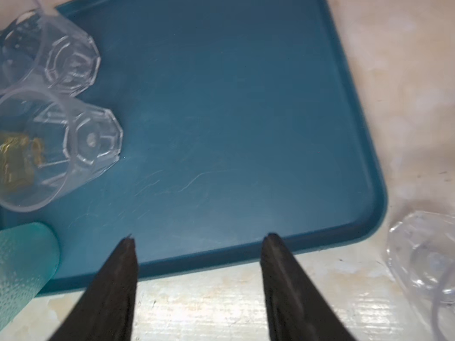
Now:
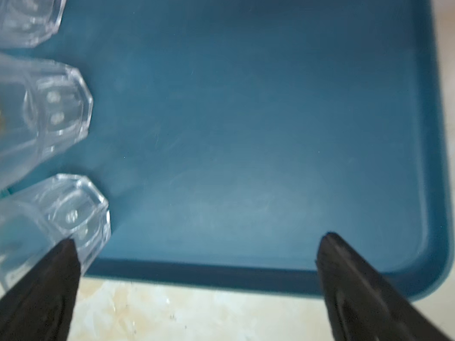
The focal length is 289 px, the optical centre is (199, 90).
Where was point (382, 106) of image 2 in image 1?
[290, 166]
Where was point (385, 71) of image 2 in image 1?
[290, 143]
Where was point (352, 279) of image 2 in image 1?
on the gripper
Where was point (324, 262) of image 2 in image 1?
on the gripper
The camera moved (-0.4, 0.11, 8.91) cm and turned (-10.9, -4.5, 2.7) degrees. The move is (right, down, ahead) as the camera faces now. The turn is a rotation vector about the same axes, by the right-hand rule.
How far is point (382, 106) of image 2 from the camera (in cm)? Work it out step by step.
In image 1: (290, 166)
Lens distortion: small
With the camera's turn undone = (290, 166) rotated by (10.9, 4.5, -2.7) degrees = (315, 106)
Parallax in x = 315 − 382 = -67 px
Pixels from centre = 315 − 199 = 116 px
Depth = (focal length × move right − pixels from centre × move ahead) ÷ parallax = (289 × (-0.4) − 116 × 8.91) ÷ (-67) = (-115.6 − 1033.56) ÷ (-67) = -1149.16 ÷ (-67) = 17.2 cm
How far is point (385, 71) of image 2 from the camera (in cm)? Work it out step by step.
In image 1: (290, 143)
Lens distortion: small
With the camera's turn undone = (290, 143) rotated by (10.9, 4.5, -2.7) degrees = (315, 83)
Parallax in x = 315 − 385 = -70 px
Pixels from centre = 315 − 199 = 116 px
Depth = (focal length × move right − pixels from centre × move ahead) ÷ parallax = (289 × (-0.4) − 116 × 8.91) ÷ (-70) = (-115.6 − 1033.56) ÷ (-70) = -1149.16 ÷ (-70) = 16.4 cm
